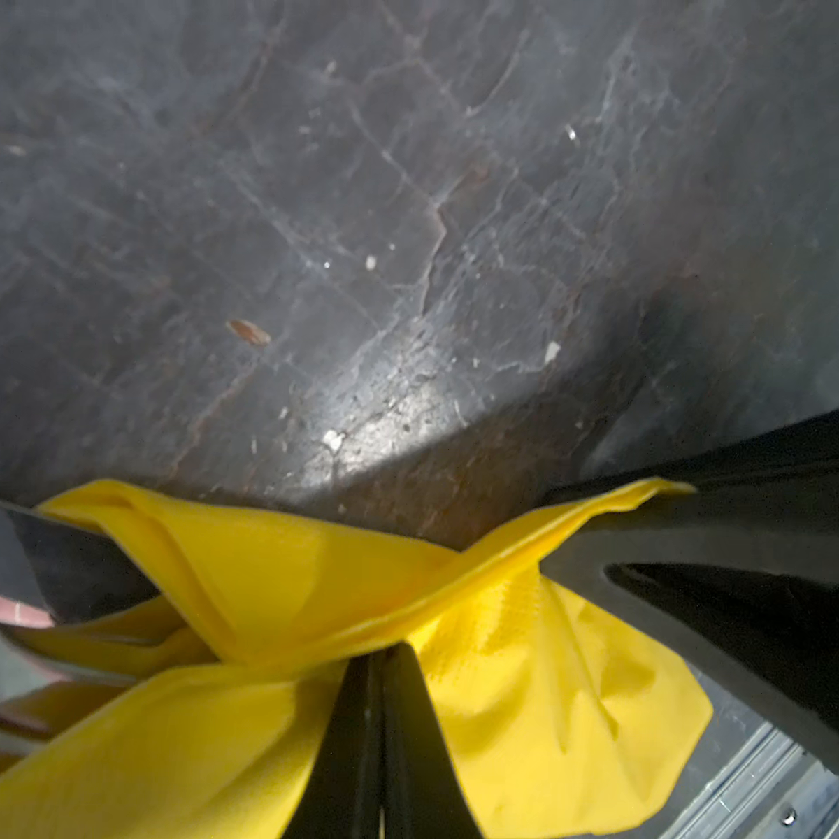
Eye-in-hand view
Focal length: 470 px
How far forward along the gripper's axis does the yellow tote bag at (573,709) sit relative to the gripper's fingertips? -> 0.9 cm.
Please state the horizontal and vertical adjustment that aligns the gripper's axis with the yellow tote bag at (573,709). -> Right: 4.8 cm, then down: 2.5 cm.
